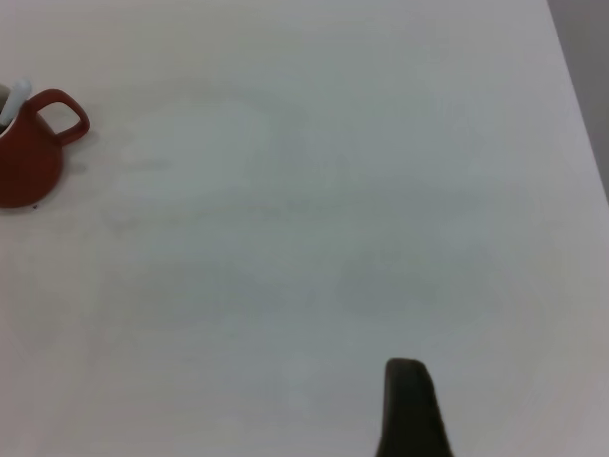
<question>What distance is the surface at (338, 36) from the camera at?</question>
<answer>The camera is 67.1cm from the surface at (338, 36).</answer>
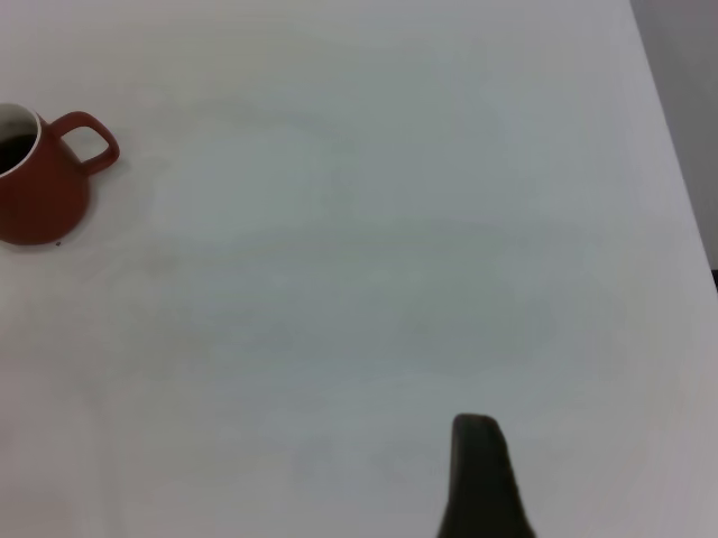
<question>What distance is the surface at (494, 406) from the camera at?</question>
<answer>The camera is 49.4cm from the surface at (494, 406).</answer>
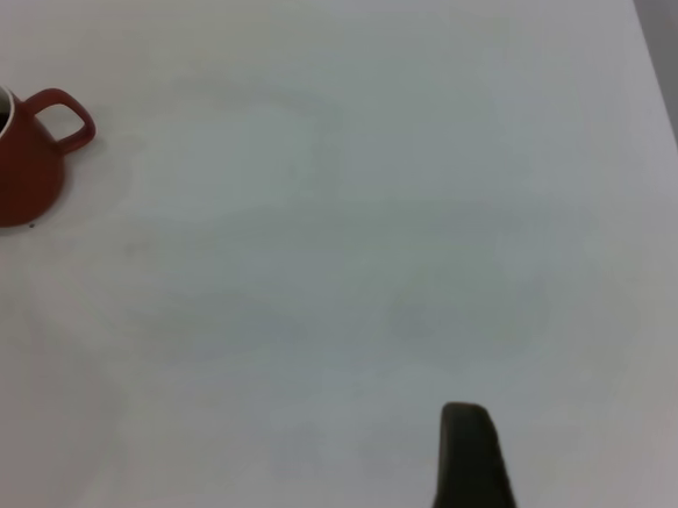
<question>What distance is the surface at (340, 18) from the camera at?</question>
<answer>The camera is 67.8cm from the surface at (340, 18).</answer>
